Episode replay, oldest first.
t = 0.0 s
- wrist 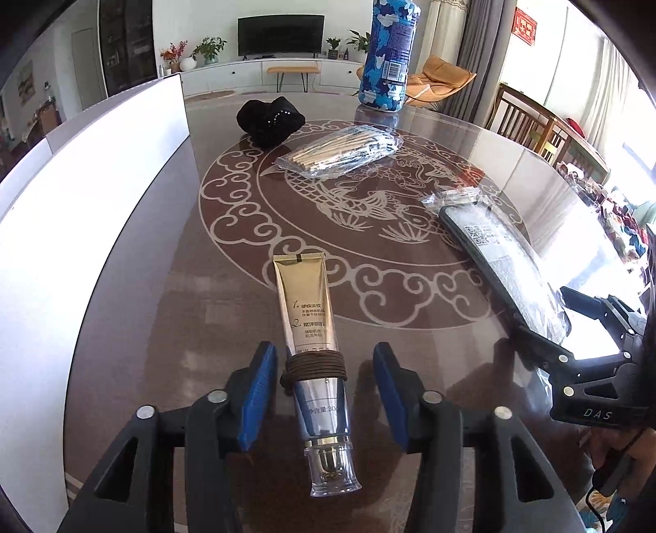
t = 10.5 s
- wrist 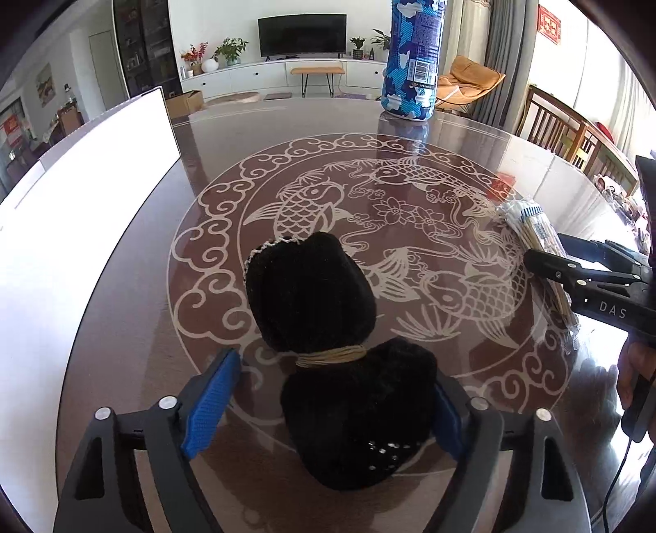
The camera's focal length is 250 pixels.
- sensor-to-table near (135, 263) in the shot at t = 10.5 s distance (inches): 6.2
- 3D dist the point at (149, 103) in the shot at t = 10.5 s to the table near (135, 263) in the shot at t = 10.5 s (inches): 7.0
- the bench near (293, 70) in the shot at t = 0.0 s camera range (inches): 68.1
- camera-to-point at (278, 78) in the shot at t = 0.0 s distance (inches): 75.1
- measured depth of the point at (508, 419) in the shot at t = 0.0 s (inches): 2.2
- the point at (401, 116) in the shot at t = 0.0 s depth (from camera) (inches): 15.0
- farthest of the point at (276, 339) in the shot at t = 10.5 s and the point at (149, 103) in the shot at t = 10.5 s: point at (149, 103) in the shot at t = 10.5 s
